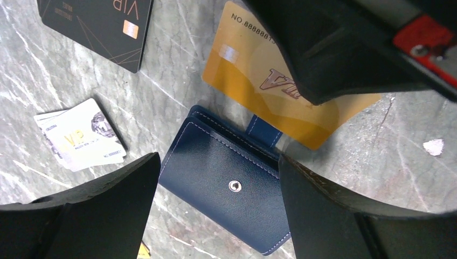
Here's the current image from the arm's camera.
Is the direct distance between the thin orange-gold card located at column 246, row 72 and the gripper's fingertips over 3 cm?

yes

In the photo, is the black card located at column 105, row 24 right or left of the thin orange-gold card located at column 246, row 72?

left

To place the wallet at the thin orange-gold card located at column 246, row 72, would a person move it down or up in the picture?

up

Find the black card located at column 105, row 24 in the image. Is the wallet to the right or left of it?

right

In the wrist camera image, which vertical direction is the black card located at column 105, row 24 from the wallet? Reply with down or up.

up

